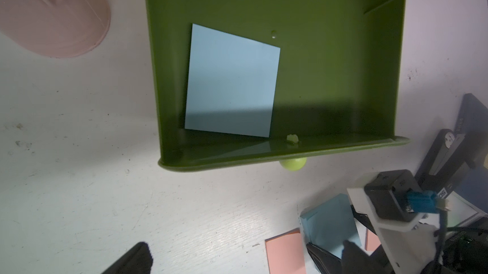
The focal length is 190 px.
Q: Give the lateral move that would center the gripper on the pink pen cup at (46, 15). In meters, please. Answer in a sentence.
A: The left/right gap between the gripper fingers and the pink pen cup at (46, 15) measures 0.141 meters to the left.
Q: Along the tool's pointing axis, how far past the tip is the pink pen cup at (46, 15)? In meters, please. Answer in a sentence.
A: For the fingertips to be even with the pink pen cup at (46, 15), the arm must advance 0.093 meters.
Q: In the gripper's frame, what's the up/down move from the current aim to the pink pen cup at (46, 15)? In meters, please. Answer in a sentence.
A: In the tool frame, the up-or-down offset from the tool line to the pink pen cup at (46, 15) is 0.104 meters up.
